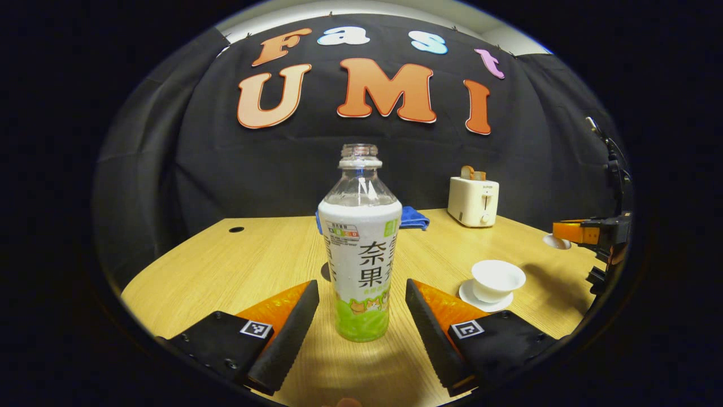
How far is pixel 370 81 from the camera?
1.531 feet

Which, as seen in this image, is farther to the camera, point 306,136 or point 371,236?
point 306,136

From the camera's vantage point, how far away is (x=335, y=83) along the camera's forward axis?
46.8 centimetres

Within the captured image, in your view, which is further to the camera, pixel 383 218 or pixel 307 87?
pixel 307 87

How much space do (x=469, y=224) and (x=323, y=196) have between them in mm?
494

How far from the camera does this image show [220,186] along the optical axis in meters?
0.51

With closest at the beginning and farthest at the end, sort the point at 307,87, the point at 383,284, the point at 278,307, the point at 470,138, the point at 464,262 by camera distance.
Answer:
the point at 278,307 < the point at 383,284 < the point at 464,262 < the point at 307,87 < the point at 470,138

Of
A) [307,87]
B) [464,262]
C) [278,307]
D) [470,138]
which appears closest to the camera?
[278,307]

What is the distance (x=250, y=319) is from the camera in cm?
7.2

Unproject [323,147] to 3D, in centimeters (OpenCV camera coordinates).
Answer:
(-12.2, -21.7, 54.1)

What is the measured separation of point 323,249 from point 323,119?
444 mm

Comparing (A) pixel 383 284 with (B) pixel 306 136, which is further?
(B) pixel 306 136

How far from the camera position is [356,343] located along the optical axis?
0.14m

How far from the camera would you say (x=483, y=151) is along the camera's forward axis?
63.5cm

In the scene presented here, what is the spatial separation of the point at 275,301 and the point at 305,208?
0.53m

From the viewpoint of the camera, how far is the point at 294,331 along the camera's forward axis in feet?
0.25

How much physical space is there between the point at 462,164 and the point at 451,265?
1.758 ft

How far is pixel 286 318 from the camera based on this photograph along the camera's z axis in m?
0.08

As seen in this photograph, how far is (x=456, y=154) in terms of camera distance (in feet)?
2.02

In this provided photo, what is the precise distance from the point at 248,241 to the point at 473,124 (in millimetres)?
918

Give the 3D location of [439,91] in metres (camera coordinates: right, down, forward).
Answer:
(0.294, -0.491, 0.501)

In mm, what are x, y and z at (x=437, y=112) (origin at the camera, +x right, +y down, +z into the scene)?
(278, -390, 534)

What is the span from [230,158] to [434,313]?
0.70m
